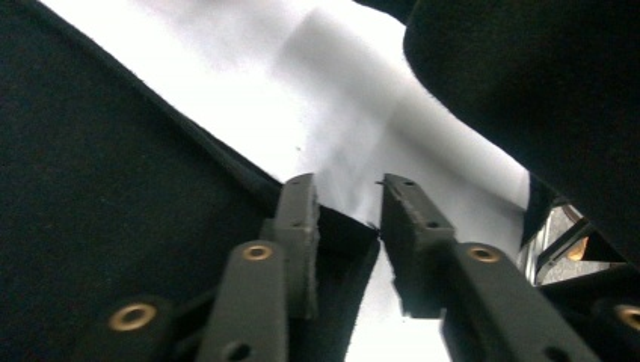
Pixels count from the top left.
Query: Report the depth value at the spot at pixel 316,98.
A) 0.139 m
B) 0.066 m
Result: A
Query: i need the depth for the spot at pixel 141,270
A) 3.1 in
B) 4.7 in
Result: A
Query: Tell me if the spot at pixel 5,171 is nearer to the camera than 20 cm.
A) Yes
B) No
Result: A
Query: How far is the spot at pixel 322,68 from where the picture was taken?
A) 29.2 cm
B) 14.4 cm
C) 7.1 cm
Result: B
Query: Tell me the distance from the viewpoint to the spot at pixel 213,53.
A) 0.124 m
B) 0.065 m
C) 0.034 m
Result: A
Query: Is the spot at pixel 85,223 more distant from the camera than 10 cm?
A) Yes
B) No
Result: B
